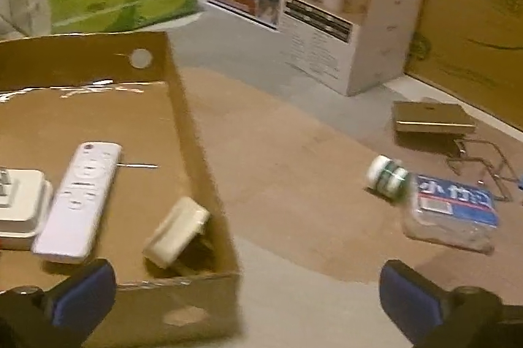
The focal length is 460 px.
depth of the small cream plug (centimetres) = 29.2
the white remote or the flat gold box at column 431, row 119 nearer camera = white remote
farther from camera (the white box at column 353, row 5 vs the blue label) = white box
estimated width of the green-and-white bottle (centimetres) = 3.9
